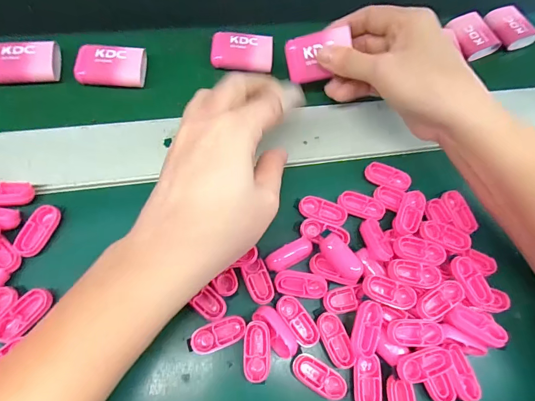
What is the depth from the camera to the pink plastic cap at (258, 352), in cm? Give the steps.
Edges: (257, 320), (257, 383)
Physical span across the line of sight ≈ 3.9 cm
Apparent span = 383 - 320 = 63 px
Focal length ≈ 360 px
Depth = focal length · physical span / apparent span = 360 · 3.9 / 63 = 22.3 cm
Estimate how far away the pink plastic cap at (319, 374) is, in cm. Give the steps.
Edges: (293, 360), (346, 395)
Physical span across the line of sight ≈ 3.8 cm
Apparent span = √((346 - 293)² + (395 - 360)²) = 64 px
Depth = focal length · physical span / apparent span = 360 · 3.8 / 64 = 21.4 cm
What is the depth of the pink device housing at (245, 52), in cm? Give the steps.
Edges: (210, 49), (272, 54)
Physical span across the line of sight ≈ 5.3 cm
Apparent span = √((272 - 210)² + (54 - 49)²) = 62 px
Depth = focal length · physical span / apparent span = 360 · 5.3 / 62 = 30.8 cm
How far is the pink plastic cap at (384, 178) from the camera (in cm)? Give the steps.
Edges: (364, 169), (411, 184)
Physical span across the line of sight ≈ 3.7 cm
Apparent span = √((411 - 364)² + (184 - 169)²) = 49 px
Depth = focal length · physical span / apparent span = 360 · 3.7 / 49 = 27.2 cm
